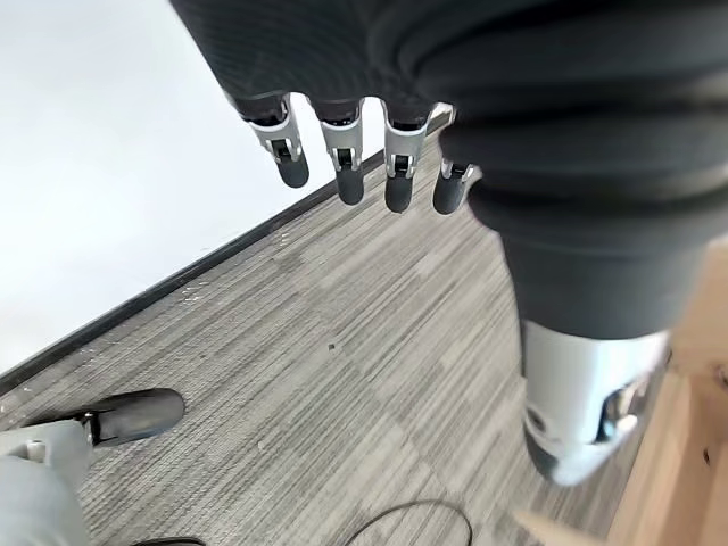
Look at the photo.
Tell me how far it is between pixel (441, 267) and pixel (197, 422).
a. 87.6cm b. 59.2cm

b

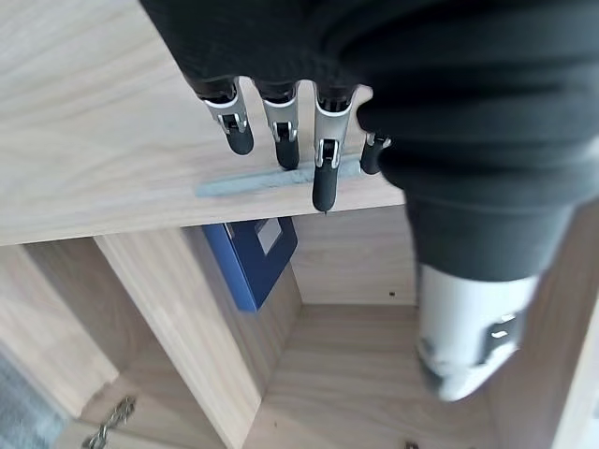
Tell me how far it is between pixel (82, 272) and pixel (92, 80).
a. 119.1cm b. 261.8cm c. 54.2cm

c

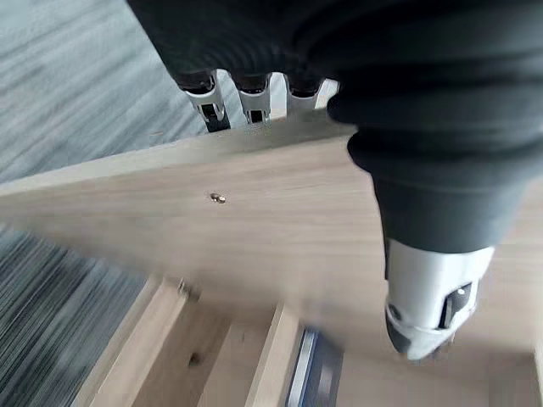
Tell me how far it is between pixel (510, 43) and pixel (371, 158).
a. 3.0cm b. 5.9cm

a

